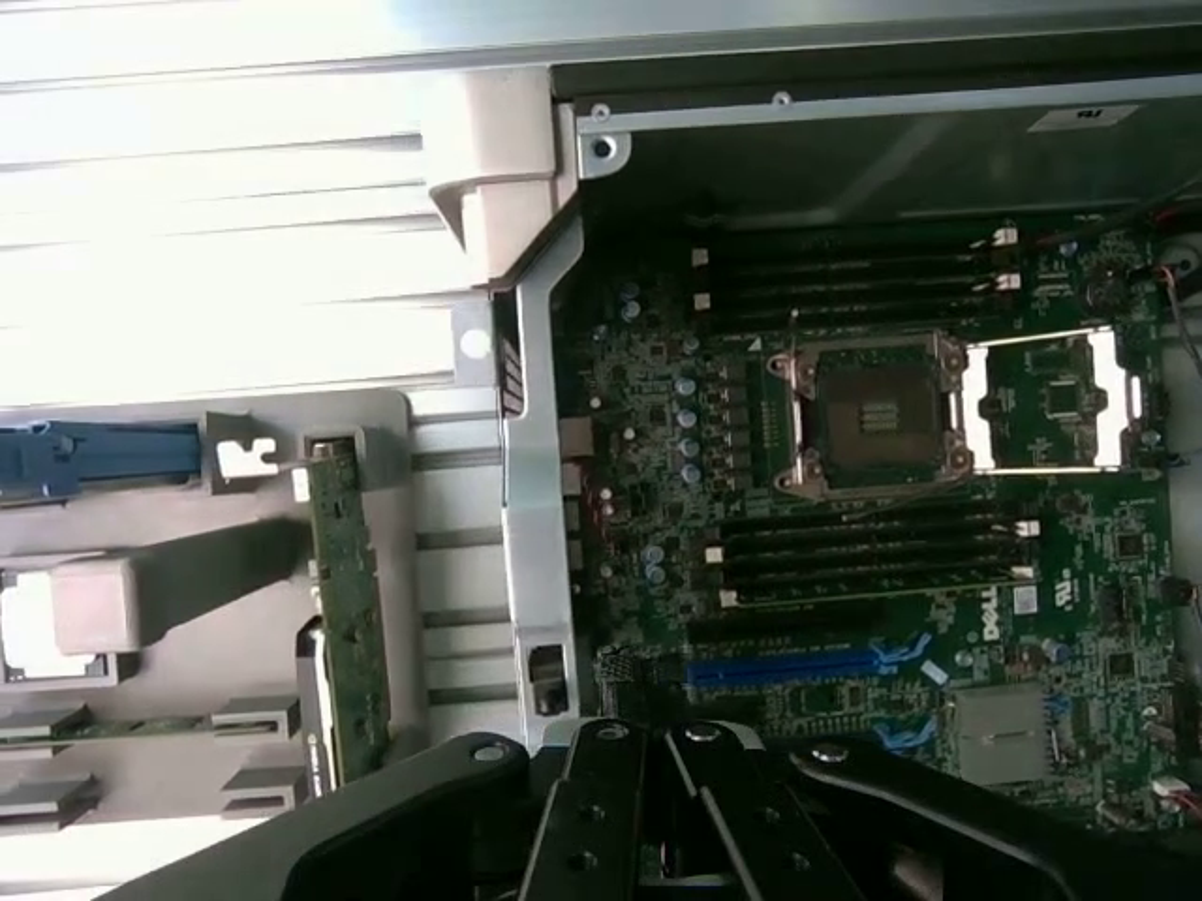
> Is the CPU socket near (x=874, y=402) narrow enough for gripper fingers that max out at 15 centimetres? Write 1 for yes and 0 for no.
1
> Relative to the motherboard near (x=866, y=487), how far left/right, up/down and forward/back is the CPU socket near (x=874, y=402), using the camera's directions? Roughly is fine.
Right: 0 centimetres / up: 4 centimetres / back: 0 centimetres
